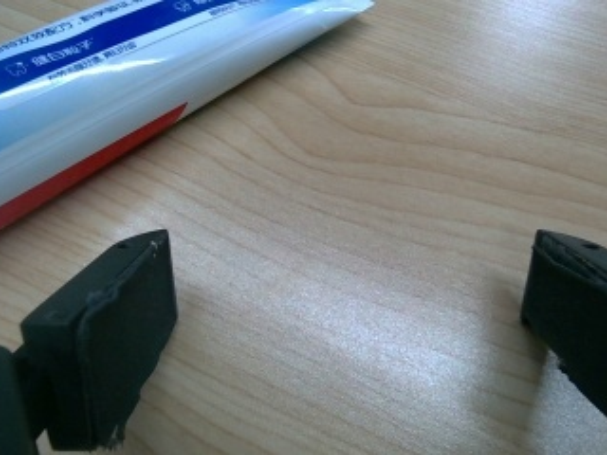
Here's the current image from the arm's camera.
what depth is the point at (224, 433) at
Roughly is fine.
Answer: Roughly 9 cm
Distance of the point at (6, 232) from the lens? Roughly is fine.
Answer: Roughly 12 cm
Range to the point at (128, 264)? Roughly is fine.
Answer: Roughly 7 cm
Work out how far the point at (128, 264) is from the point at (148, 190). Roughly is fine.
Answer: Roughly 5 cm
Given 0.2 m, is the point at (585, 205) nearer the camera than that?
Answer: Yes
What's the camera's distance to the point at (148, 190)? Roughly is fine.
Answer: Roughly 12 cm
